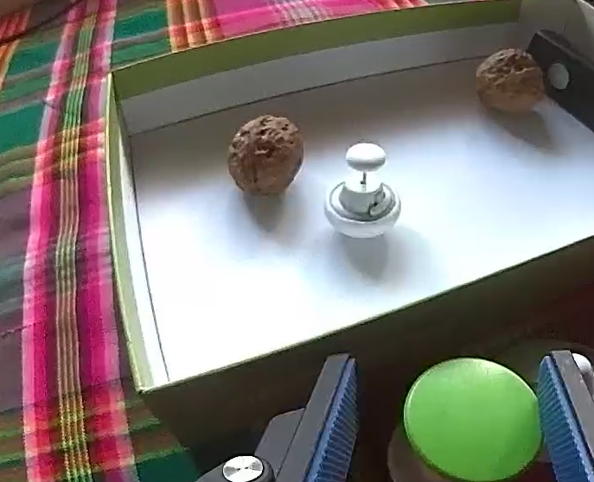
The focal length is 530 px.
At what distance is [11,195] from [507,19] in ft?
0.837

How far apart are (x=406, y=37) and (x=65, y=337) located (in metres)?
0.194

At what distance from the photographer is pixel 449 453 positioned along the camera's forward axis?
10.7 cm

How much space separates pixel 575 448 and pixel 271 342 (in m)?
0.100

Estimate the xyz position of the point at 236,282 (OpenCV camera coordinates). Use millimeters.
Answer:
(-20, 13, 176)

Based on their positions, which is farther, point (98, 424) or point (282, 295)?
point (282, 295)

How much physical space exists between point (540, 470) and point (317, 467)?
3.20 inches

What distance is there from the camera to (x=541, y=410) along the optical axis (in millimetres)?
105

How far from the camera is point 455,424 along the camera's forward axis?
11.1cm

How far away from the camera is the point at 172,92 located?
0.221 m

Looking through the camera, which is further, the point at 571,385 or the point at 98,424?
the point at 98,424

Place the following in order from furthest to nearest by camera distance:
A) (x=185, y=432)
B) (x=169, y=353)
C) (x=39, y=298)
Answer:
1. (x=39, y=298)
2. (x=169, y=353)
3. (x=185, y=432)

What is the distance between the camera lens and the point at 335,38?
226mm

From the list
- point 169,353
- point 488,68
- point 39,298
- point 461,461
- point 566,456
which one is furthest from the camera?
point 488,68

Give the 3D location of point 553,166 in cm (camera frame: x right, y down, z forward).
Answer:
(10.5, -3.2, 20.1)

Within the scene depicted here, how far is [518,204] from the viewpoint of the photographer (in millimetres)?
189

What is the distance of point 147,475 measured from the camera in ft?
0.457

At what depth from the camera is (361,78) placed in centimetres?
24.5

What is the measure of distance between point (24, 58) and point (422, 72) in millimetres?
250

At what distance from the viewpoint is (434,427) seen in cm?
11.1

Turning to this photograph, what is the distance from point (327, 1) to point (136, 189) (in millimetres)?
181

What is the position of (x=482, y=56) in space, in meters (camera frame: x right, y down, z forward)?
(0.093, -0.097, 0.254)
